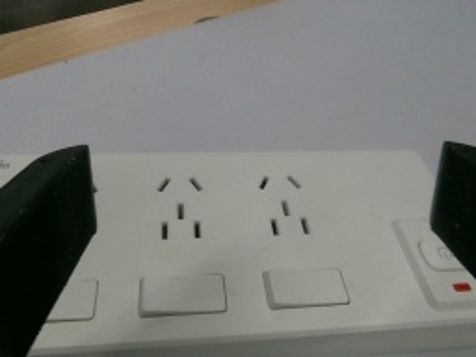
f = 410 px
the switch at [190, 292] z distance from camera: 13.8 cm.
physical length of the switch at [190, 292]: 2.8 cm.
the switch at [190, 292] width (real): 1.3 cm.
